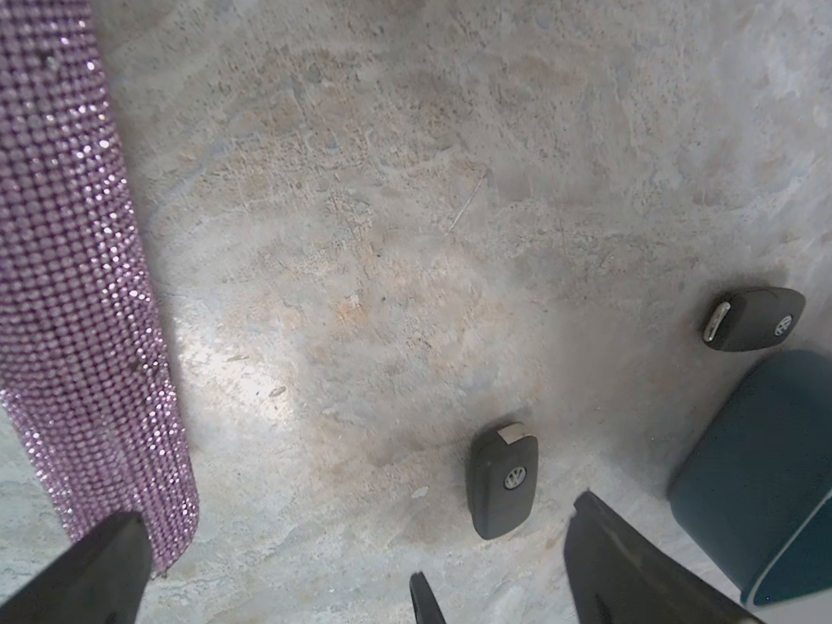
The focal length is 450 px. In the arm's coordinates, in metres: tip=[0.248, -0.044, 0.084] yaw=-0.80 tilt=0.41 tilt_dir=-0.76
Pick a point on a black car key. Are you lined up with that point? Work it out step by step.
Black car key: at (754, 316)
Going straight down, the gripper lands at: (274, 335)
Gap right in the picture ≈ 0.249 m
Gap up in the picture ≈ -0.041 m, after correcting for the viewing angle (in raw pixels, the point is above the landing spot)
Picture right, in the arm's axes = (cos(yaw), sin(yaw)) = (cos(-0.80), sin(-0.80)) = (0.697, -0.717)
Picture up, in the arm's axes = (-sin(yaw), cos(yaw)) = (0.717, 0.697)
Move = gap right × picture right + gap up × picture up = 0.249 × (0.697, -0.717) + (-0.041) × (0.717, 0.697) = (0.144, -0.207) m
New position = tip + move = (0.248, -0.044) + (0.144, -0.207) = (0.392, -0.251) m
Length of the move = √(0.144² + (-0.207)²) = 0.252 m
Lined up (within 0.02 m)? 0.252 ≥ 0.02, so no
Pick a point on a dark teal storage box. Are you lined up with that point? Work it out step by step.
Dark teal storage box: at (826, 455)
Going straight down, the gripper lands at: (274, 335)
Gap right in the picture ≈ 0.281 m
Gap up in the picture ≈ -0.108 m
Picture right, in the arm's axes = (cos(yaw), sin(yaw)) = (cos(-0.80), sin(-0.80)) = (0.697, -0.717)
Picture up, in the arm's axes = (-sin(yaw), cos(yaw)) = (0.717, 0.697)
Move = gap right × picture right + gap up × picture up = 0.281 × (0.697, -0.717) + (-0.108) × (0.717, 0.697) = (0.118, -0.277) m
New position = tip + move = (0.248, -0.044) + (0.118, -0.277) = (0.366, -0.321) m
Length of the move = √(0.118² + (-0.277)²) = 0.301 m
Lined up (within 0.02 m)? 0.301 ≥ 0.02, so no
